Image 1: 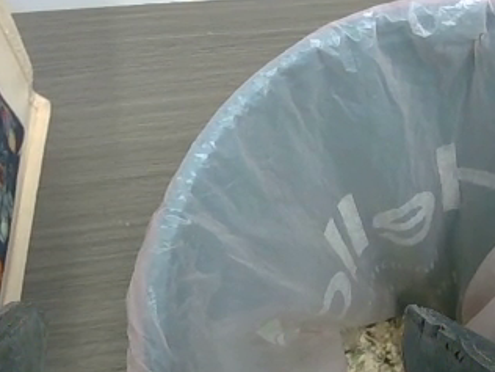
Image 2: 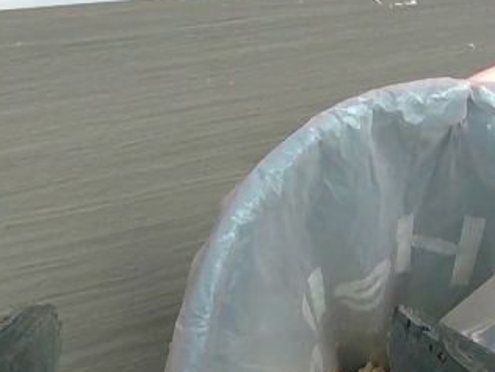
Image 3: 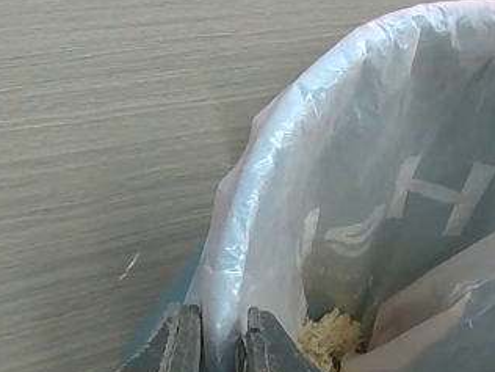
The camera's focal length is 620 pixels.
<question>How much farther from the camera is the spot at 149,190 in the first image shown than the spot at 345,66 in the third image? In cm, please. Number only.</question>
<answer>32.5</answer>
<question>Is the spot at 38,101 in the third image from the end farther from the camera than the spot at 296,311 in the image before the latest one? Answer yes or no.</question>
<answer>yes</answer>
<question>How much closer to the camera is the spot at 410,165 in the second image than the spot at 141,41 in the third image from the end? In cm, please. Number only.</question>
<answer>33.3</answer>
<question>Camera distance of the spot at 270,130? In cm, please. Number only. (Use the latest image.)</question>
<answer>15.6</answer>
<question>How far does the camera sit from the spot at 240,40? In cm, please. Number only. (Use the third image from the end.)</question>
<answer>58.5</answer>
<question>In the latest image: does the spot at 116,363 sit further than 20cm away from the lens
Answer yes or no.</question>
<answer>yes</answer>
